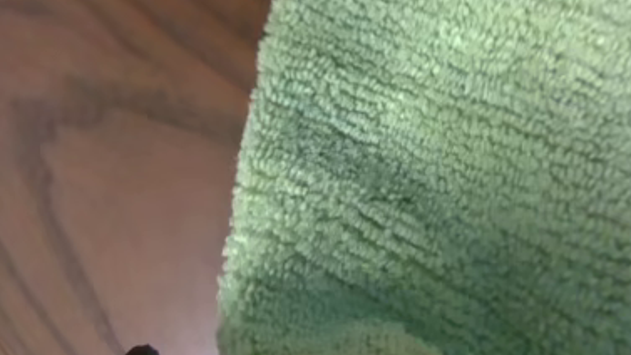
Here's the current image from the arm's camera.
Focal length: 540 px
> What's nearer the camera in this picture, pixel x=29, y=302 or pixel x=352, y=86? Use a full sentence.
Between pixel x=29, y=302 and pixel x=352, y=86, the one that comes first in depth is pixel x=352, y=86.
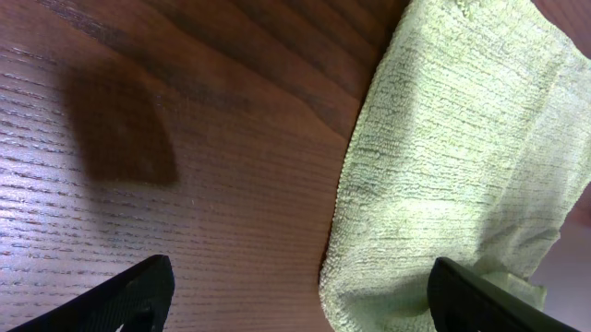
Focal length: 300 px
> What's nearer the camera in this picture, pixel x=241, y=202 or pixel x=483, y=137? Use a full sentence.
Between pixel x=241, y=202 and pixel x=483, y=137, the one that comes first in depth is pixel x=241, y=202.
